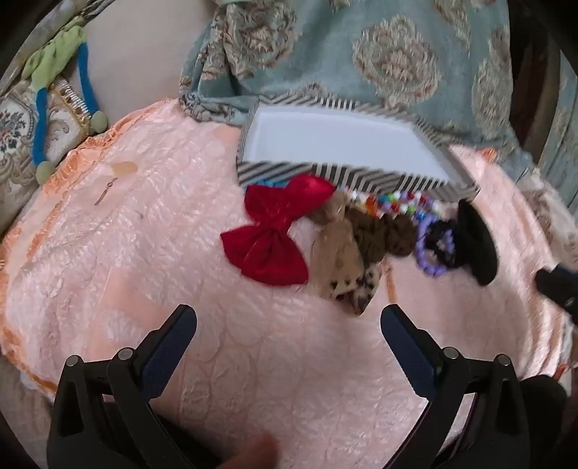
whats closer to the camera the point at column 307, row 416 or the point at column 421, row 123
I'd say the point at column 307, row 416.
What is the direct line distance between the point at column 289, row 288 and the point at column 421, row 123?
Roughly 0.428 m.
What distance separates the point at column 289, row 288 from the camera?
Looks like 0.160 m.
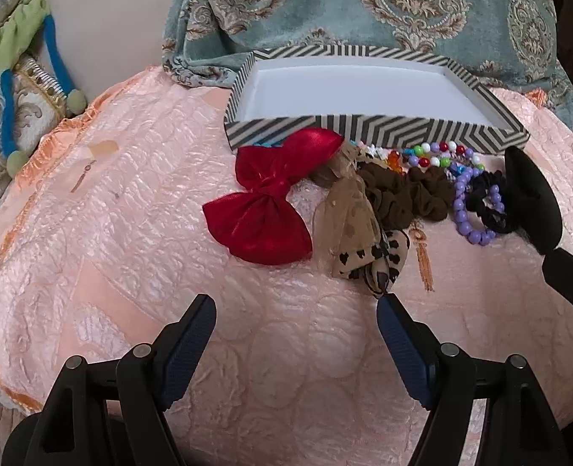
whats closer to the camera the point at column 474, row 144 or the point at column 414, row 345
I'd say the point at column 414, row 345.
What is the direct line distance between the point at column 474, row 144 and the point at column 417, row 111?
Roughly 0.086 m.
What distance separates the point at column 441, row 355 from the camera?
Looks like 0.064 m.
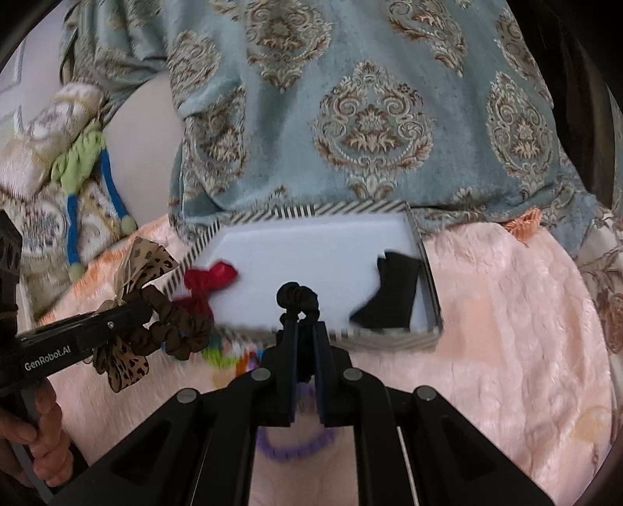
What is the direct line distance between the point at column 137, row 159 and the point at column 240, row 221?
Roughly 0.526 m.
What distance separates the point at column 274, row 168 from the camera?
Looks like 0.426 m.
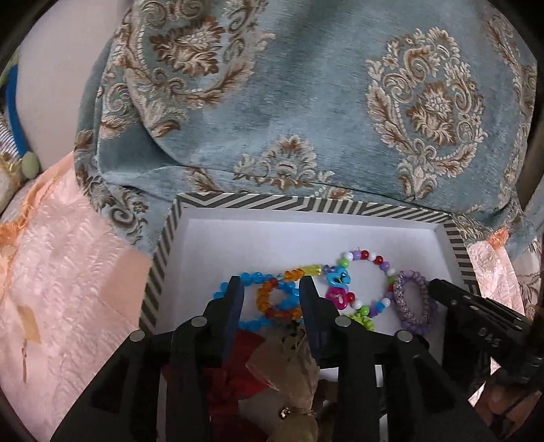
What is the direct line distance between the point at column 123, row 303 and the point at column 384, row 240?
Roughly 0.272 m.
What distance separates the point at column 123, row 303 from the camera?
Looks like 0.142 m.
